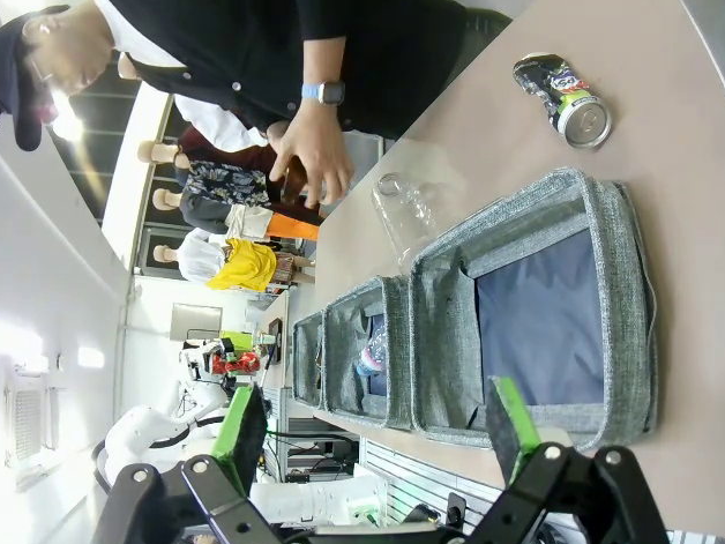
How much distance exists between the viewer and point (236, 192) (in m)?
1.948

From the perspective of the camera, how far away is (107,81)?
11.743 ft

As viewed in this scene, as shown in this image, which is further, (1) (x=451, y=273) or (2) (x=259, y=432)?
(1) (x=451, y=273)

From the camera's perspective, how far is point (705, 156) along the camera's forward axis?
24.3 centimetres

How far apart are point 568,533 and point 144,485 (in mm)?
605

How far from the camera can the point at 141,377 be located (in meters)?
4.633

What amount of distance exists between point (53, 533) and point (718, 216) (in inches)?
149.20

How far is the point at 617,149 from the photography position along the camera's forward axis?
33.6 cm

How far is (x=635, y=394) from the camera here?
0.248 metres

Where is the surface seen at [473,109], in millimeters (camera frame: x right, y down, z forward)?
(165, -243, 574)

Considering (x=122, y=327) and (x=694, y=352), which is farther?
(x=122, y=327)

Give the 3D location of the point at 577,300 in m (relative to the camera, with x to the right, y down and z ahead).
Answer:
(0.206, 0.027, 0.362)

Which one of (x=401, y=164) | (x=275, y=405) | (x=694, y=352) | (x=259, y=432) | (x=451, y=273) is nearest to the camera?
(x=259, y=432)

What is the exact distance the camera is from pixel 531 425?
108 mm

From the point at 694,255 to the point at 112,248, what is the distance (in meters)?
5.071

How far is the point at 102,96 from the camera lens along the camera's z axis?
12.136 ft

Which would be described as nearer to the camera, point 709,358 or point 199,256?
point 709,358

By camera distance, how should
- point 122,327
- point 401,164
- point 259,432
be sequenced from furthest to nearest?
point 122,327 > point 401,164 > point 259,432

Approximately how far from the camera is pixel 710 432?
0.217 m

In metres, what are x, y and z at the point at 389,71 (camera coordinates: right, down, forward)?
(0.049, -0.364, 0.697)

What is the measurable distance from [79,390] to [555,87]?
415.1cm

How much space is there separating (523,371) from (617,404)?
0.589 ft

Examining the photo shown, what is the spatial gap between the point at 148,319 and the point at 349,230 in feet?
15.610
